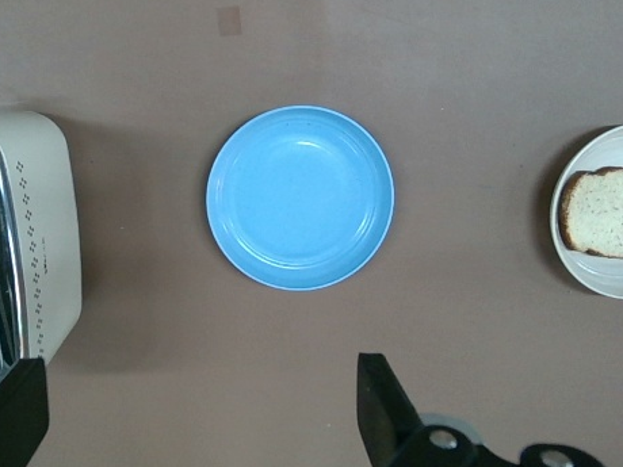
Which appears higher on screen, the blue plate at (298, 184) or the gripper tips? The blue plate at (298, 184) is higher in the picture.
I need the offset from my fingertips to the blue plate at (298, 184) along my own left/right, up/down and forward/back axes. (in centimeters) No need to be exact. I'd say 7 cm to the right, 1 cm up and 41 cm forward.
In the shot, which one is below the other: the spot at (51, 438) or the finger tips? In the shot, the spot at (51, 438) is below the finger tips.
